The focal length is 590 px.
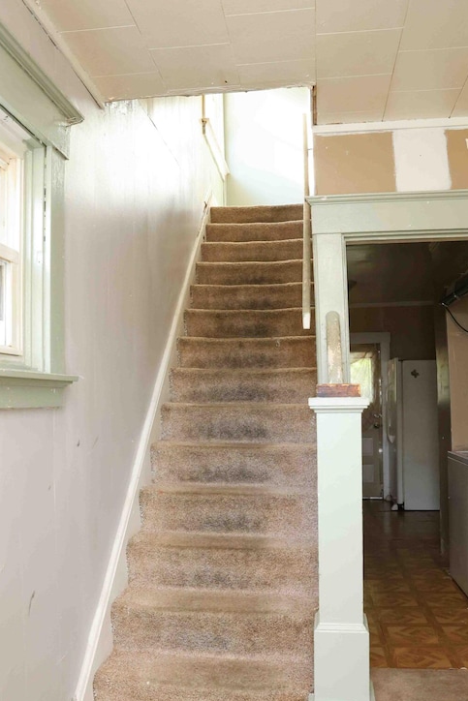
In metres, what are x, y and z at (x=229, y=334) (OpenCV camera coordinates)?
(-0.03, -0.10, 3.87)

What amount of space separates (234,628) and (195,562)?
36 cm

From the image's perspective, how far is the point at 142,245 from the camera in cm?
295

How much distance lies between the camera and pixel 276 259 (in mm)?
4566

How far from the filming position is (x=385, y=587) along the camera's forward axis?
11.9 ft

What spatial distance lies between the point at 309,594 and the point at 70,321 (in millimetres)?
1442

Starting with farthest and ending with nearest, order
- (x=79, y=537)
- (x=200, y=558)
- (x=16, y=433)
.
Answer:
(x=200, y=558), (x=79, y=537), (x=16, y=433)

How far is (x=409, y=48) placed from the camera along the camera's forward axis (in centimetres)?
204

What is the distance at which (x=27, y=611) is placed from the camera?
164 centimetres

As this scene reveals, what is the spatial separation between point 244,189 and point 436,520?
13.1 ft

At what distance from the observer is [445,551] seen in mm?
4241

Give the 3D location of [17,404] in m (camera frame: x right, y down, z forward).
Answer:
(-0.59, 0.15, 1.59)

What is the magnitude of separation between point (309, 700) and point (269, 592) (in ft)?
1.78

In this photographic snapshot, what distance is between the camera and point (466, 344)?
4200 millimetres

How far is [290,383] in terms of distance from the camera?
334 centimetres

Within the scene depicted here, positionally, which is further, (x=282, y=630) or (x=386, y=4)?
(x=282, y=630)

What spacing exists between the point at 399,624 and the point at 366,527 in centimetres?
248

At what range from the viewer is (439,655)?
2.63 m

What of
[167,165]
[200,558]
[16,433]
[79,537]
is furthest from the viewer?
[167,165]

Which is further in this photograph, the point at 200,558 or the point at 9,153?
the point at 200,558

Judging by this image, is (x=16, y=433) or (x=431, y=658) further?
(x=431, y=658)

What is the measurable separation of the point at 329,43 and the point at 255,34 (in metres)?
0.25

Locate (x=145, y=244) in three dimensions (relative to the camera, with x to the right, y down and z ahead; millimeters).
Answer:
(-446, -533, 3014)
